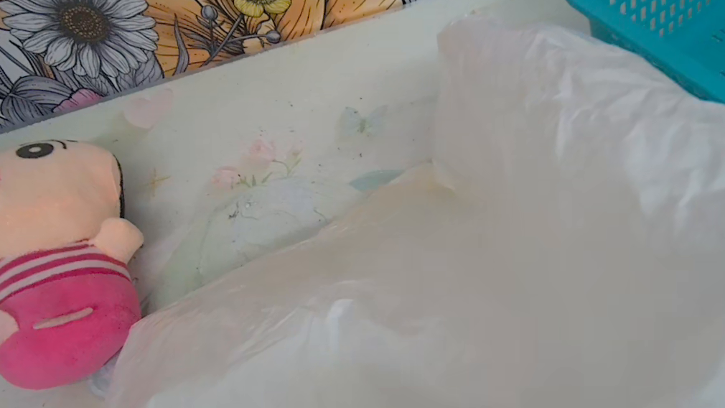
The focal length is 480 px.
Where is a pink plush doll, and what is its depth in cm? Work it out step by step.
Position in the image: (32, 206)
Opposite edges: (24, 145), (50, 387)
Size in pixels = sqrt((50 - 24)^2 + (387 - 145)^2) = 243 px
Real size: about 16.2 cm
Distance = focal length * real size / size in pixels = 480 * 16.2 / 243 = 32.0 cm
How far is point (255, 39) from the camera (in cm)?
51.5
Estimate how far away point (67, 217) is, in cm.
33.7
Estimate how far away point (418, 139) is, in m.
0.410
